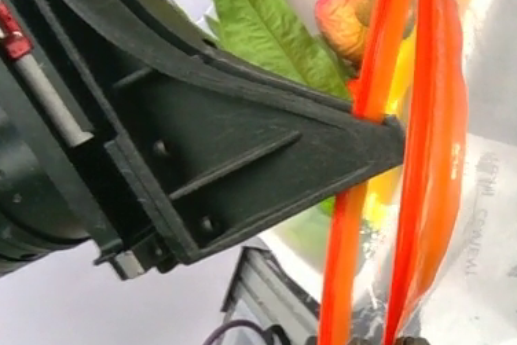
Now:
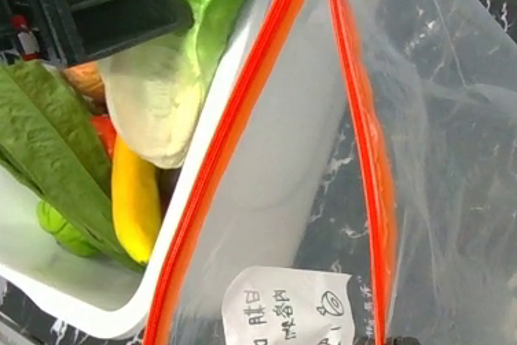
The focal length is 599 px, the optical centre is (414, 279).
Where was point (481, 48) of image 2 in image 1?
out of view
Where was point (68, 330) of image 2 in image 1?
hidden
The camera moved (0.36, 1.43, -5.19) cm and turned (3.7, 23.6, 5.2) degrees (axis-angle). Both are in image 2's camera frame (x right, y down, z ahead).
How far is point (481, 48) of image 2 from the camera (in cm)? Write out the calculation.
Match in image 1: out of view, so can't triangulate
Depth ~ 43.5 cm
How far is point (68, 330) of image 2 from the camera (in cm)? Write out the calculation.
Match in image 1: hidden, so can't triangulate
Depth ~ 59.8 cm
